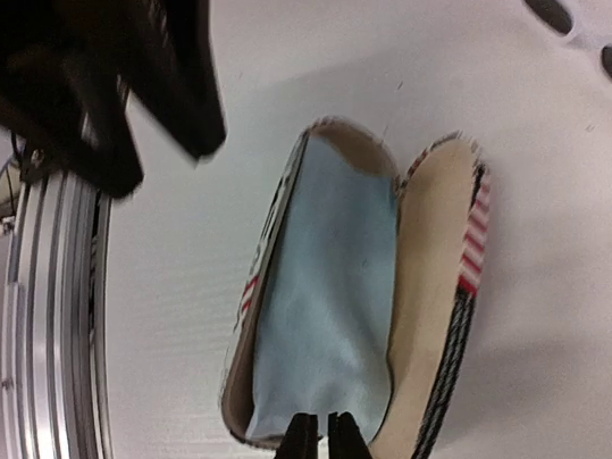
- narrower than 5.1 inches, the light-blue cloth?
- yep
- how big is the light-blue cloth lengthwise
I need it in inches. Round it. Reply in plain English.
- Around 5 inches long.
- Find the depth of the light-blue cloth. I need it in inches. Round it. Reply in plain English.
- The depth is 7 inches.
